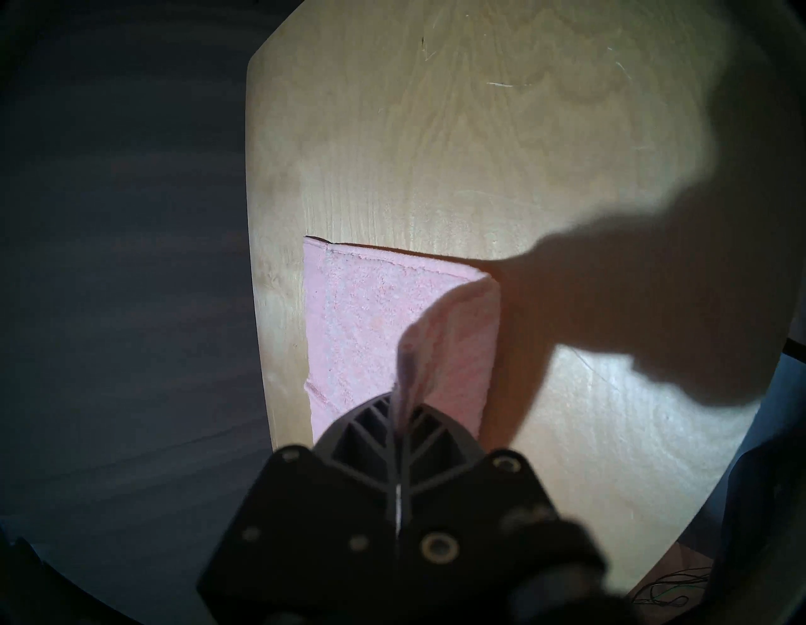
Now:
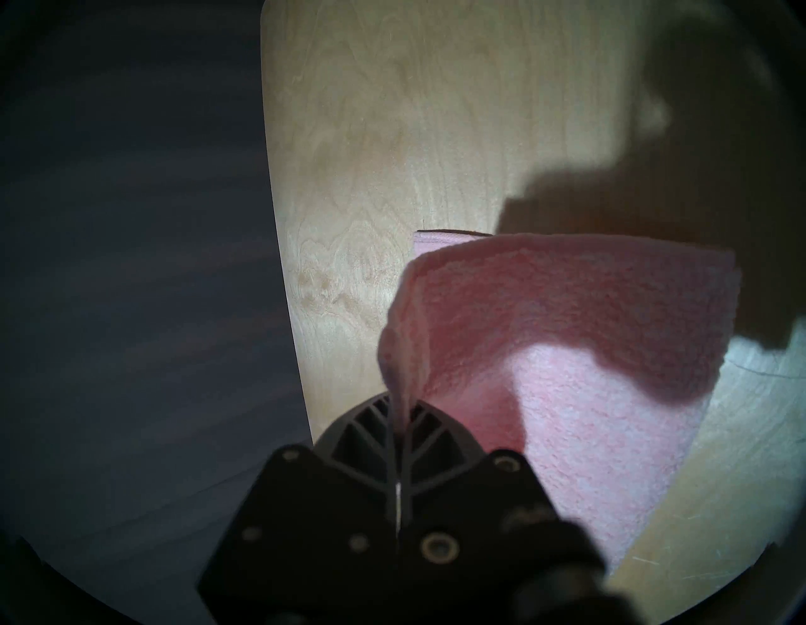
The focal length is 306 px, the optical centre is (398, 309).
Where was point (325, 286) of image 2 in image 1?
[270, 269]
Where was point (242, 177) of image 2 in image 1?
[245, 178]
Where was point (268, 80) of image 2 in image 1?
[249, 120]
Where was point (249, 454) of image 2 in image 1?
[226, 418]
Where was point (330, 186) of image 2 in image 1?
[273, 202]
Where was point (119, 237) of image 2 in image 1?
[137, 216]
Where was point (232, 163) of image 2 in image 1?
[237, 165]
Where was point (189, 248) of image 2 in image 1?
[194, 232]
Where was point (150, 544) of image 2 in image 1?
[126, 487]
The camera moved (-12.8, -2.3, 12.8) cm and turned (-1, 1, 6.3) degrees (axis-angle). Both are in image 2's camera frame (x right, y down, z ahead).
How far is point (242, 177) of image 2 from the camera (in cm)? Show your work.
In image 1: (245, 178)
Lens distortion: too large to triangulate
Depth ~ 76.3 cm
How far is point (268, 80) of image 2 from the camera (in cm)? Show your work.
In image 1: (249, 120)
Lens distortion: too large to triangulate
Depth ~ 29.3 cm
